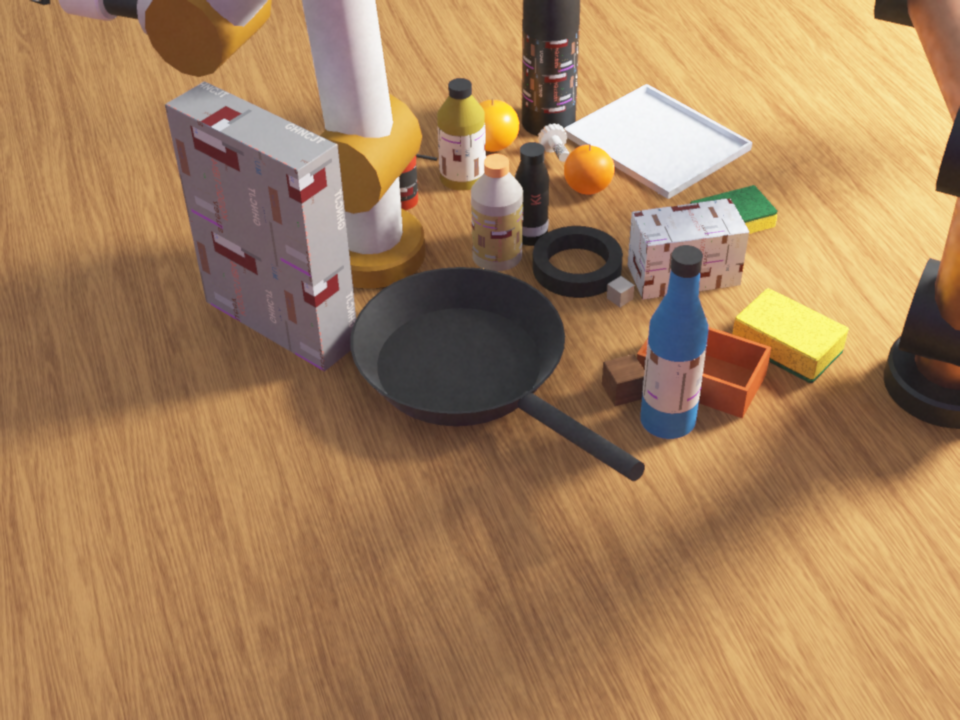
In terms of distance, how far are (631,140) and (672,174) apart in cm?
9.3

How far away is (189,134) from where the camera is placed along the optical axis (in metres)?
1.415

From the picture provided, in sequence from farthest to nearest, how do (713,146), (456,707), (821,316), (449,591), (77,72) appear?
(77,72) > (713,146) > (821,316) > (449,591) > (456,707)

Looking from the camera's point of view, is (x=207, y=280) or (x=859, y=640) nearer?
(x=859, y=640)

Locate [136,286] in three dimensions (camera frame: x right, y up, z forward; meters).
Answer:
(-0.419, 0.090, 1.630)

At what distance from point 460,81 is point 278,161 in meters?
0.422

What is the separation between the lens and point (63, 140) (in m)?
1.858

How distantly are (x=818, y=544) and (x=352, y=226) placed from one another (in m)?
0.651

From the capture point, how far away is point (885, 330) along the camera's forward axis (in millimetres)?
1552

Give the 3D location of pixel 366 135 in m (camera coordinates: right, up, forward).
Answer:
(-0.127, 0.252, 1.498)

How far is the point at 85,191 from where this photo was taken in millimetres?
1771

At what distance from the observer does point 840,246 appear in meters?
1.664

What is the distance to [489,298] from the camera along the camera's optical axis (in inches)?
62.10

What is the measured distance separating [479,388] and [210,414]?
29.8 cm

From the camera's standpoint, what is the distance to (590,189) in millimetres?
1722

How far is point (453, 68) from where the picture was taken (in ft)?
6.485

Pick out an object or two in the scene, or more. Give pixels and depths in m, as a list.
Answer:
- cube [623, 379]: 1.449 m
- box [692, 228]: 1.562 m

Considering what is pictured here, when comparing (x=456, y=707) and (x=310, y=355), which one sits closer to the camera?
(x=456, y=707)
